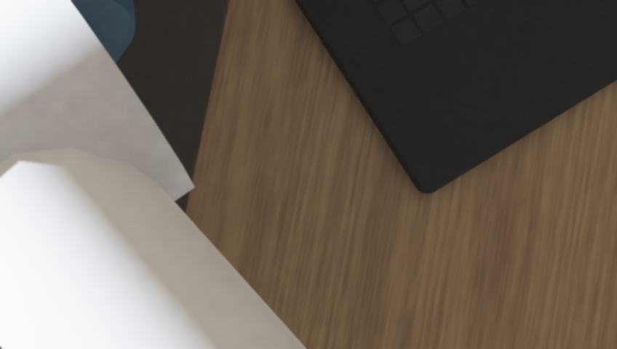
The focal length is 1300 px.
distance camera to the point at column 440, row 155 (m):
0.91
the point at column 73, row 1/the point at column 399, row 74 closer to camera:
point at column 73, row 1
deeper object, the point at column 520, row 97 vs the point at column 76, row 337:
point at column 520, row 97
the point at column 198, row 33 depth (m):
1.40
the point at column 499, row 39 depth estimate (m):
0.93
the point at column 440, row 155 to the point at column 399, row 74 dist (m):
0.07
